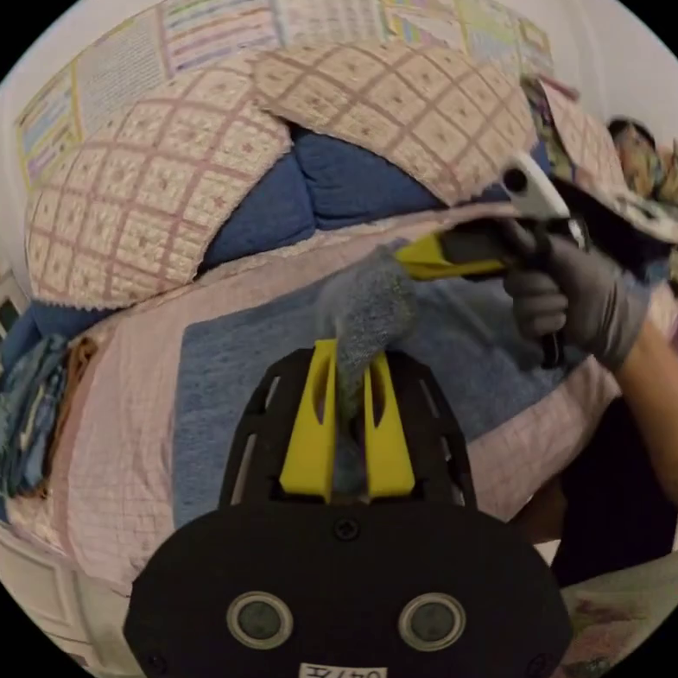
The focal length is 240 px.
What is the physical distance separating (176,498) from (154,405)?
0.198 meters

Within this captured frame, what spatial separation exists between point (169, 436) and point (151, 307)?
0.555 metres

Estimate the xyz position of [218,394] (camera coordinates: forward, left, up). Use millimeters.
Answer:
(381, 205, -93)

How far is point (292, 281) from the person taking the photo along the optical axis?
0.601 metres

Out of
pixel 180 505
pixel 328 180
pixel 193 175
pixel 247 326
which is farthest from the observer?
pixel 328 180

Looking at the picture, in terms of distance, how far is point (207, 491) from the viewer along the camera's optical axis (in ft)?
0.879

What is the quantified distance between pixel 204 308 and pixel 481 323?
2.122 feet

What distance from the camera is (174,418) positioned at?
352mm

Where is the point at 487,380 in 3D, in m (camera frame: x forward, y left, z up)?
(0.320, -0.222, -0.062)

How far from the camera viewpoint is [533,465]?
23.2cm

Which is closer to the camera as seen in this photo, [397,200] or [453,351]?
[453,351]

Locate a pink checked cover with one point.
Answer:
[98, 456]

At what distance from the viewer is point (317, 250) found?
726mm

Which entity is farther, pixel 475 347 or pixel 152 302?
pixel 152 302

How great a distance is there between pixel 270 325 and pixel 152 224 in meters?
0.605

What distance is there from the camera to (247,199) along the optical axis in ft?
2.258

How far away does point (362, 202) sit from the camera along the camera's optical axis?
800mm

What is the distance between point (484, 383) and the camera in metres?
0.318
